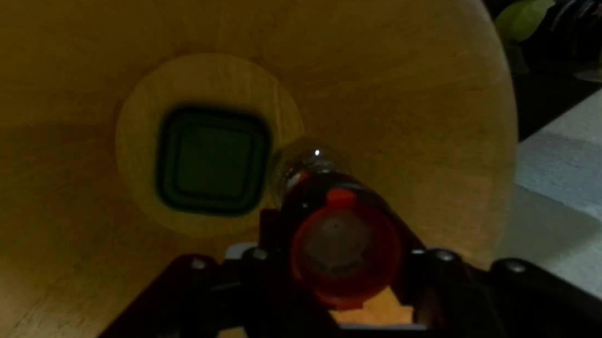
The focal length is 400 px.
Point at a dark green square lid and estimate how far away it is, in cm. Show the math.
Pixel: (214, 140)
Opposite edges: (207, 213), (218, 110)
Span in pixels = sqrt((218 - 207)^2 + (213 - 110)^2) = 104 px
True span: about 8.7 cm
Distance from the camera = focal length * true span / span in pixels = 400 * 8.7 / 104 = 33.5 cm
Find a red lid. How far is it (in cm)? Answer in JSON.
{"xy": [368, 251], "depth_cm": 14.6}
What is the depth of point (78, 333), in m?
0.254
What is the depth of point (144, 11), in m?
0.234
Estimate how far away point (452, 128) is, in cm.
22.6
